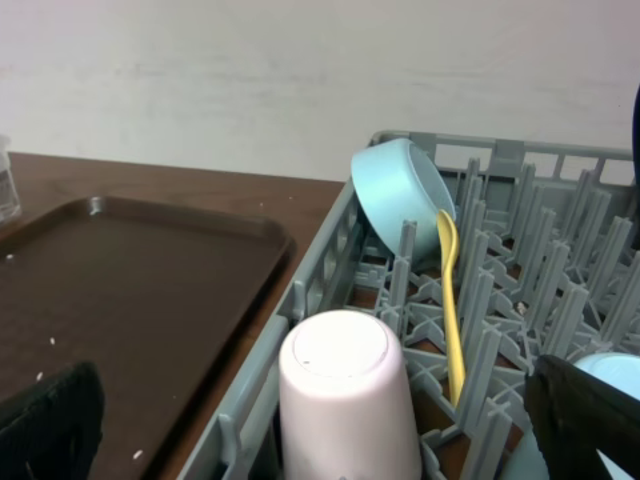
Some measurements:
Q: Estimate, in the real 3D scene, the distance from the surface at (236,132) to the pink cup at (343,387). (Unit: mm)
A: 516
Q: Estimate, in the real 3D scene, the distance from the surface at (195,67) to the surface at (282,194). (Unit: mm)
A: 216
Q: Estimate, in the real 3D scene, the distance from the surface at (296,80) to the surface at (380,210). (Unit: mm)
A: 299
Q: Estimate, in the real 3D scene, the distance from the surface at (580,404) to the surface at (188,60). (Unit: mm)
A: 628
